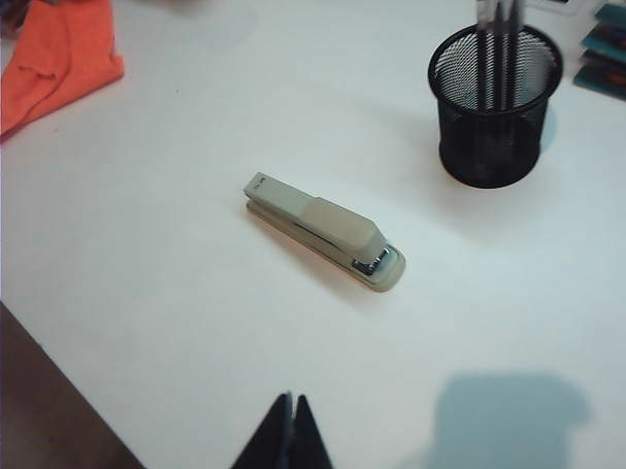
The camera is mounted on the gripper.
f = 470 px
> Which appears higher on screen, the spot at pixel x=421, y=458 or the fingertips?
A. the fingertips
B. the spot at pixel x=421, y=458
A
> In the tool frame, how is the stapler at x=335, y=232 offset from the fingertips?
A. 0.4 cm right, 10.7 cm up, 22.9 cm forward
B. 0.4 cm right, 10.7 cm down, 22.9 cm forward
B
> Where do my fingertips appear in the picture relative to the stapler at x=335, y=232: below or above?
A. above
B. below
B
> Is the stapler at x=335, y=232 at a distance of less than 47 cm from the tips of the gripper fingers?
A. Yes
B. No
A
